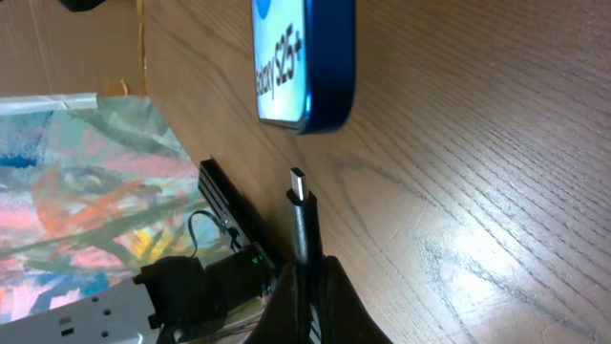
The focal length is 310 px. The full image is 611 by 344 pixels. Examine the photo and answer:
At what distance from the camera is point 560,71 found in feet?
0.508

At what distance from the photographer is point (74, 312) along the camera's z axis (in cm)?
26.3

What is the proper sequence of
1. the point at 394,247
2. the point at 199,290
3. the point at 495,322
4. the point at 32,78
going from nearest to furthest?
the point at 495,322, the point at 394,247, the point at 199,290, the point at 32,78

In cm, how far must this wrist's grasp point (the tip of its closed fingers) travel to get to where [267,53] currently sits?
6.7

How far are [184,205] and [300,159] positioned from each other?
86.1 centimetres

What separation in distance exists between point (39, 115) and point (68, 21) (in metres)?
0.222

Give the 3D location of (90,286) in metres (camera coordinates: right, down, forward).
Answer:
(-0.715, 0.390, 1.033)

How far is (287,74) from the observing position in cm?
5.6

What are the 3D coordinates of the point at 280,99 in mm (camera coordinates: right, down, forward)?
(-5, -15, 67)

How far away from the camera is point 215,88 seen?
44.7cm

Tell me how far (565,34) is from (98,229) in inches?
43.60

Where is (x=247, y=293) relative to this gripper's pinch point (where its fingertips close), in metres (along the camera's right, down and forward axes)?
(-0.065, 0.112, 0.274)

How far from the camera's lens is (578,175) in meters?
0.158

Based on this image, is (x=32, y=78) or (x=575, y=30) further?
(x=32, y=78)

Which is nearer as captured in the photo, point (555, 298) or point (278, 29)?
point (278, 29)

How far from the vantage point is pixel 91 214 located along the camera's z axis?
2.906 feet

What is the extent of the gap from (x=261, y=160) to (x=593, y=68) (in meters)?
0.315

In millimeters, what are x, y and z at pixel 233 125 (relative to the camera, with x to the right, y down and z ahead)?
(-96, -62, 430)

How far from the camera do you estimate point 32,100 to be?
0.624 meters

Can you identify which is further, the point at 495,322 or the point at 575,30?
the point at 495,322

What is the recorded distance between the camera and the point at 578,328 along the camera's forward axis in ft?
0.566

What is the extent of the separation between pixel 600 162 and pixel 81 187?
997 mm

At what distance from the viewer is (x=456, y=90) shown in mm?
195

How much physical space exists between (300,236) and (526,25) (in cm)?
16.9

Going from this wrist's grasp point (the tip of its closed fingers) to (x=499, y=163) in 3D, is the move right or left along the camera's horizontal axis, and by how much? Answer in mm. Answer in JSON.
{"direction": "right", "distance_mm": 119}

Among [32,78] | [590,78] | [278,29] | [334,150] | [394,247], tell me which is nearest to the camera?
[278,29]

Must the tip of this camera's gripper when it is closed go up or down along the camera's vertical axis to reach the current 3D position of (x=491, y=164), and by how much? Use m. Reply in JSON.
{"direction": "up", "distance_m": 0.038}
